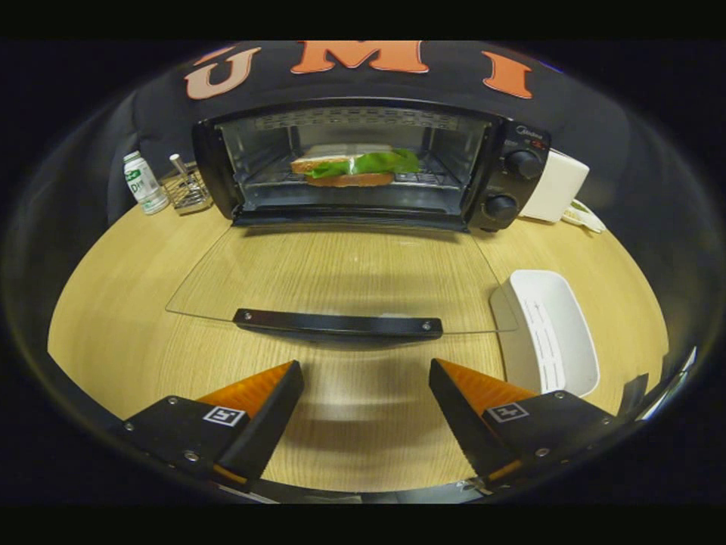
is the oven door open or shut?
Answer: wide open
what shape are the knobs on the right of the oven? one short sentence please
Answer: the knobs are round.
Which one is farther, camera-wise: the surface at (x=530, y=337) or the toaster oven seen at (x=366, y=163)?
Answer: The toaster oven seen at (x=366, y=163).
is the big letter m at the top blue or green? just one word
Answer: orange
